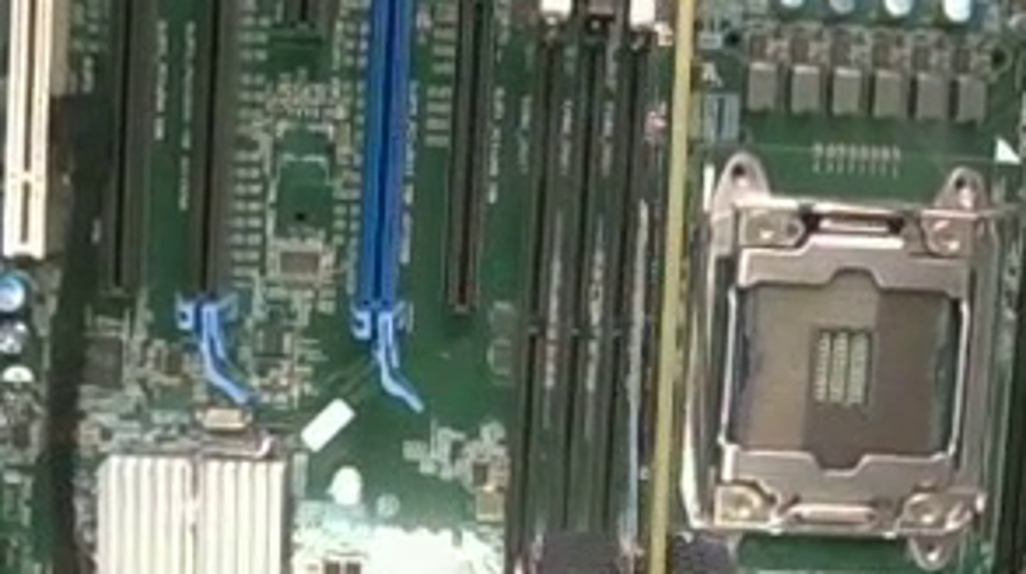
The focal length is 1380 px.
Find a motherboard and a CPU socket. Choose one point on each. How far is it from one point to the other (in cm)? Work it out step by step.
Motherboard: pixel (299, 54), depth ≈ 33.2 cm
CPU socket: pixel (845, 316), depth ≈ 34.2 cm
Difference across the image ≈ 14.8 cm
Depth difference = 34.2 − 33.2 = 1.0 cm
Total distance = √(difference across the image² + depth difference²) = √(14.8² + 1.0²) = 14.8 cm
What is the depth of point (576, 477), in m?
0.34
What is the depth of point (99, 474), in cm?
32.7
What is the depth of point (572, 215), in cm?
33.6
